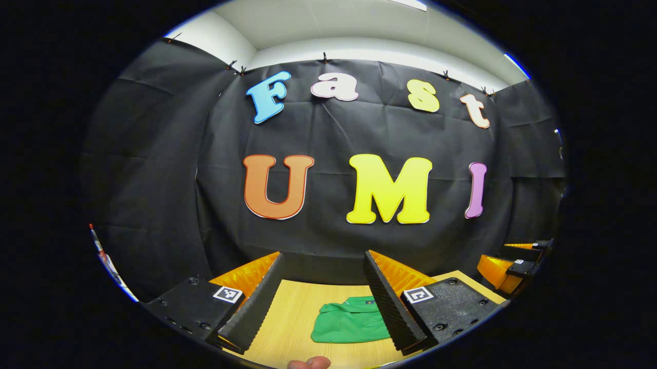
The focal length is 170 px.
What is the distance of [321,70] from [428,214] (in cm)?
94.3

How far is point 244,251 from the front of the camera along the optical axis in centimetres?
58.2

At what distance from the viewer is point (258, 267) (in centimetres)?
10.7

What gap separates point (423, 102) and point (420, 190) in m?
0.505

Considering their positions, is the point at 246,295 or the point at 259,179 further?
the point at 259,179

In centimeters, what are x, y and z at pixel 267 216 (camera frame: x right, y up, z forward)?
(-22.8, -13.0, 59.0)

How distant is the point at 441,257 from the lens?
52.9cm

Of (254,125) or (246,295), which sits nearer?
(246,295)

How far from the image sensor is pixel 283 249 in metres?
0.577

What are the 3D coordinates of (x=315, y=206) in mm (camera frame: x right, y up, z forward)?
(-41, -81, 587)

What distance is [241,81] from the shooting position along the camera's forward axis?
0.682 m

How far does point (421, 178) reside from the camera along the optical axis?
56.6 cm

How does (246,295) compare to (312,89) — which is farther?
(312,89)

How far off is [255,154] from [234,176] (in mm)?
139

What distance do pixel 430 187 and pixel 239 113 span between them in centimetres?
94.3

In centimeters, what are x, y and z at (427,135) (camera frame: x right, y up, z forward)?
(44.4, 26.0, 59.5)

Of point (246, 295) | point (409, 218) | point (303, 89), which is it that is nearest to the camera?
point (246, 295)

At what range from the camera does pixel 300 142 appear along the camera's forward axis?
2.036 ft

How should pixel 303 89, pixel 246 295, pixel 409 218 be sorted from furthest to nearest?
pixel 303 89 → pixel 409 218 → pixel 246 295

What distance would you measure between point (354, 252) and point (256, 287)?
1.815ft

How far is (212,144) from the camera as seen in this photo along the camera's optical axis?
0.584 meters

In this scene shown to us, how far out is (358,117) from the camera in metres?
0.616

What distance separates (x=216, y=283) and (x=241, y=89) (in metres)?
1.004
